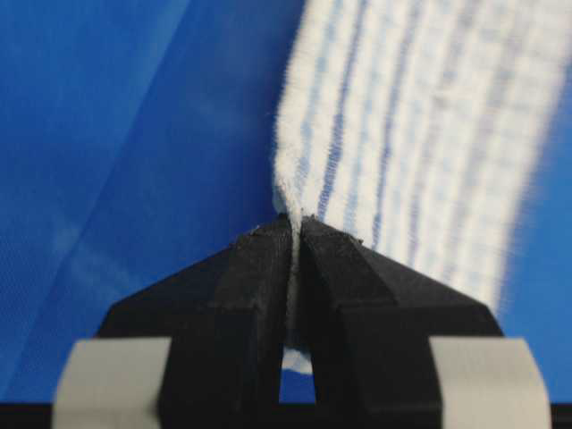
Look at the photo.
range to the point at (x=248, y=201): 238 mm
camera-to-point at (x=517, y=245) distance: 239 mm
the point at (x=416, y=389) distance from viewpoint: 66 mm
range to the point at (x=539, y=356): 233 mm
the point at (x=474, y=79) depth from viewpoint: 233 mm
the point at (x=261, y=198) z-depth: 239 mm
